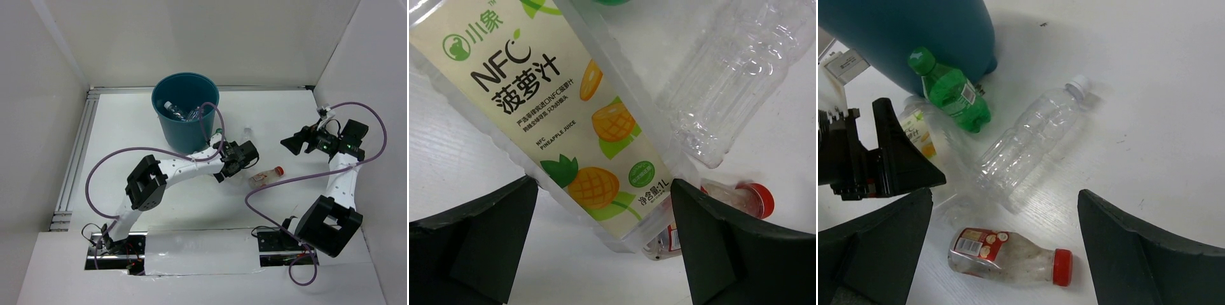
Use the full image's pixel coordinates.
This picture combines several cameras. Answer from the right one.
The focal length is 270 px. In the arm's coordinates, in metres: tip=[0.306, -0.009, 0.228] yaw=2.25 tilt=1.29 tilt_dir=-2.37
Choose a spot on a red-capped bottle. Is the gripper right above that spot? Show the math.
Red-capped bottle: pixel (1008, 258)
Spot straight below the gripper: (1064, 239)
Error right in the picture: about -0.059 m
Error up in the picture: about -0.023 m
Picture right, in the arm's axes = (cos(yaw), sin(yaw)) = (cos(2.25), sin(2.25)) = (-0.628, 0.778)
Picture up, in the arm's axes = (-sin(yaw), cos(yaw)) = (-0.778, -0.628)
Move = error right * picture right + error up * picture up = -0.059 * (-0.628, 0.778) + (-0.023) * (-0.778, -0.628) = (0.055, -0.031) m
Goal = tip + move = (0.306, -0.009) + (0.055, -0.031) = (0.361, -0.040) m
Length of the move = sqrt(0.055^2 + (-0.031)^2) = 0.063 m
Lined up (within 0.02 m)? 0.063 >= 0.02, so no
